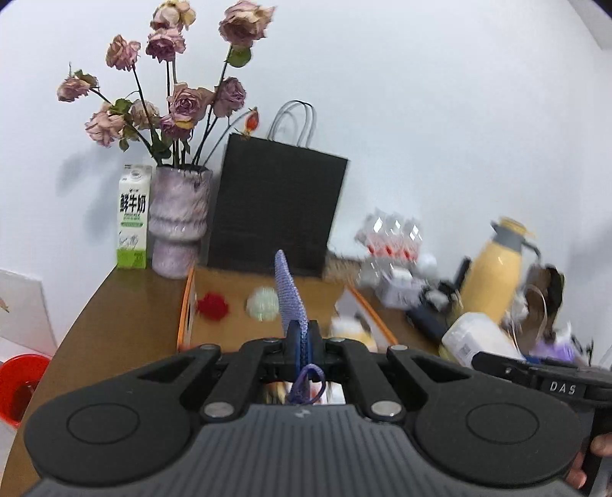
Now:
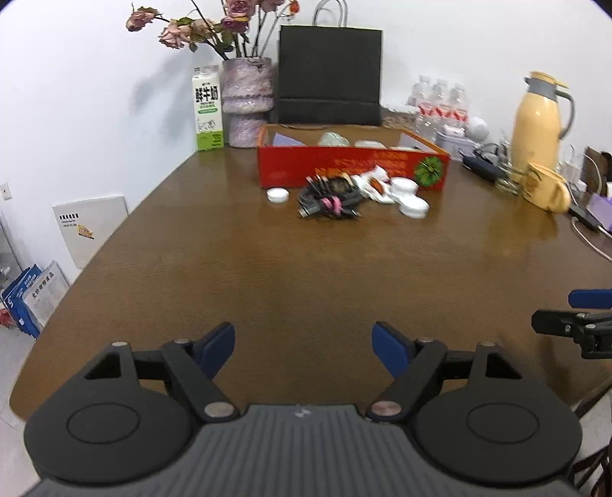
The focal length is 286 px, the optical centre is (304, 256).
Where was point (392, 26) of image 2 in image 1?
[359, 146]
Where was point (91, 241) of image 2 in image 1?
[6, 314]
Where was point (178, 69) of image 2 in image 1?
[108, 158]
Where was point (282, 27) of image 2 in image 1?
[232, 135]
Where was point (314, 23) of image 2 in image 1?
[270, 133]
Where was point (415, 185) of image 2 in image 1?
hidden
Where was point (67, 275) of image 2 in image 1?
out of view
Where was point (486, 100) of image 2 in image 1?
[440, 232]
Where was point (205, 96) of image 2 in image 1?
[130, 205]
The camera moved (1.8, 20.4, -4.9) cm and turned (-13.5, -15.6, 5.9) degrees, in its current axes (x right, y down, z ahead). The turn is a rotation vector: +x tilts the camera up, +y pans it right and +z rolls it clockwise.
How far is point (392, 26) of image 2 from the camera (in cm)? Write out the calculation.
Same point in image 1: (359, 146)
Lens distortion: too large to triangulate
Depth by eye ≈ 58.0 cm
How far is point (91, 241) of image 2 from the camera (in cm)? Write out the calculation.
Same point in image 1: (6, 314)
Lens distortion: too large to triangulate
Depth by eye ≈ 95.6 cm
